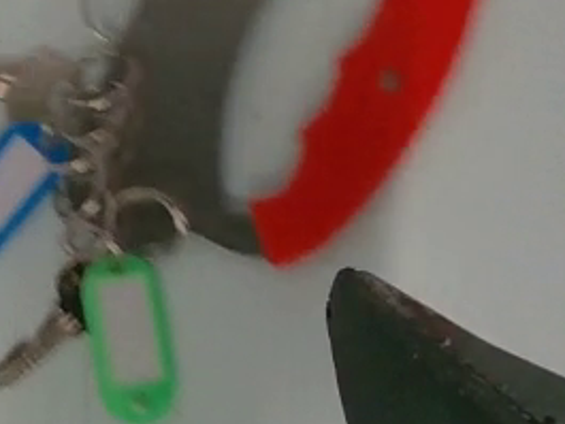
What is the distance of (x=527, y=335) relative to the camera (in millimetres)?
255

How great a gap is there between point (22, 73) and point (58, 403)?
0.100m

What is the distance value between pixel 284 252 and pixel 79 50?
85mm

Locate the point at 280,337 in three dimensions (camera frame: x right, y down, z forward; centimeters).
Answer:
(-0.2, 3.5, 26.0)

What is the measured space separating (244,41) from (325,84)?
2.6cm

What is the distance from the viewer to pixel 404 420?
4.76 inches

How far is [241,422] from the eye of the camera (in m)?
0.260

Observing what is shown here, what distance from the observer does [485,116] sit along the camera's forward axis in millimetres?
258

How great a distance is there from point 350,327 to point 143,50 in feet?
0.475

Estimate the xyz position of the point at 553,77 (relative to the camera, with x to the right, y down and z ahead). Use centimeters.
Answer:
(6.9, -3.6, 25.7)

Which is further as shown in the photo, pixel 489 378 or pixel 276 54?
pixel 276 54

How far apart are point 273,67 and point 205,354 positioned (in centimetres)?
8.4

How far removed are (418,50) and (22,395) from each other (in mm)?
150

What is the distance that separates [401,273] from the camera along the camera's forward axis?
10.15 inches

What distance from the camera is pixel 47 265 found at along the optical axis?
0.874ft

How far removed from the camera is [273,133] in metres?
0.262

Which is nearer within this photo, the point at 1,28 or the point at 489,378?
the point at 489,378

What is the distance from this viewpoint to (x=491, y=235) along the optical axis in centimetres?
25.6

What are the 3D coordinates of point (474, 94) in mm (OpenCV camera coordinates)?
(50, -32, 258)

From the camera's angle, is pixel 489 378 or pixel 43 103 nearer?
pixel 489 378

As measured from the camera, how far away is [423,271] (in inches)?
10.14
